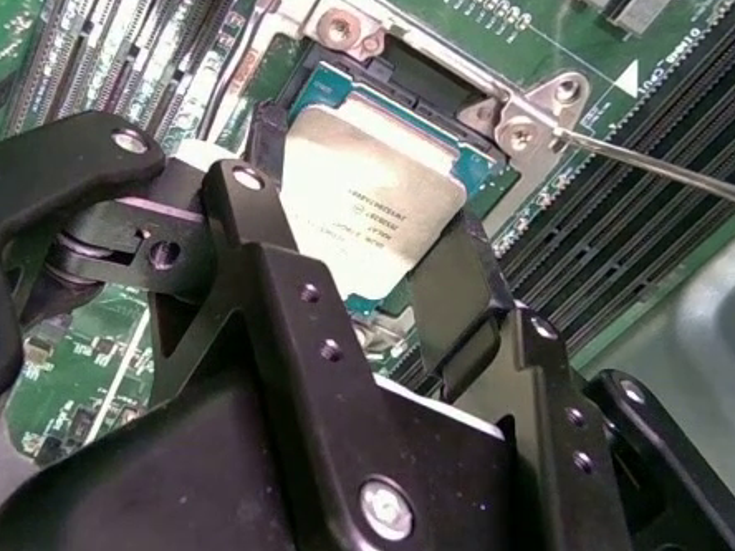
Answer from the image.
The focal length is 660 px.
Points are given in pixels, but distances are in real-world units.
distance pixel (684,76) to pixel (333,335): 0.108 meters.
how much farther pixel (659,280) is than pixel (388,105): 0.038 meters.
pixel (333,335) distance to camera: 0.081 meters.
